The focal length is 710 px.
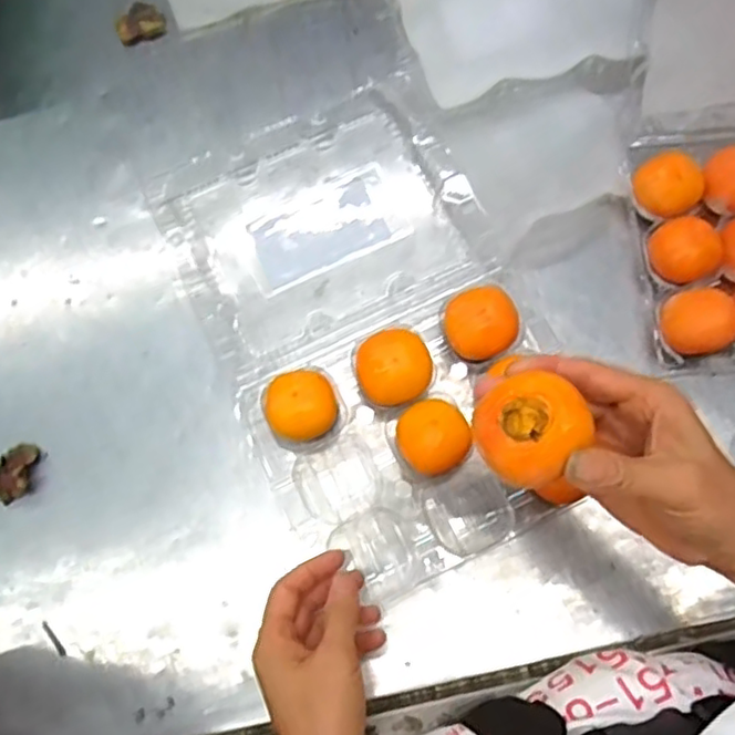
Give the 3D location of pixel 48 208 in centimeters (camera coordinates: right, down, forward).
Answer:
(-25.1, -12.5, 55.5)

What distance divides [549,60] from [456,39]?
0.08 meters

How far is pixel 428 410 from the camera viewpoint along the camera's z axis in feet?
1.55

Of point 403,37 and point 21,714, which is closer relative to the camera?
point 21,714

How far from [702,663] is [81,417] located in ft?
1.41

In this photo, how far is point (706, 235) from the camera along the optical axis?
497mm

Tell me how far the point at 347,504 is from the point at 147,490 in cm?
14.3

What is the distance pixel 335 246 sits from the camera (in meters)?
0.55

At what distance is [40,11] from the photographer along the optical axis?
599 mm

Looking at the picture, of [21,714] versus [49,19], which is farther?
[49,19]

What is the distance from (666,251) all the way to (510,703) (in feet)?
1.04

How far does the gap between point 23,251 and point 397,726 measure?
435 millimetres

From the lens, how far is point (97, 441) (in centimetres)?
51.1

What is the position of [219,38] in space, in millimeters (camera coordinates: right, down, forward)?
(-123, -274, 588)

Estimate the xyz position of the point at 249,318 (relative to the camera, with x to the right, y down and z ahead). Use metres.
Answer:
(-0.089, -0.037, 0.532)

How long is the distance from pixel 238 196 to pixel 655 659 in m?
0.43

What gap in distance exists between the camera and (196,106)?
578 millimetres

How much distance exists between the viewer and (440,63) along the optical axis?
1.870 feet

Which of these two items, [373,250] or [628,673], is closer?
[628,673]

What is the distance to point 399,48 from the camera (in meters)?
0.56

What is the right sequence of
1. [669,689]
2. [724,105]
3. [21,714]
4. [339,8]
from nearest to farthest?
[669,689] → [21,714] → [724,105] → [339,8]

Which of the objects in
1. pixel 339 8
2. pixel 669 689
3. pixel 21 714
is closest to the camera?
pixel 669 689

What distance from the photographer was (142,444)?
20.08 inches
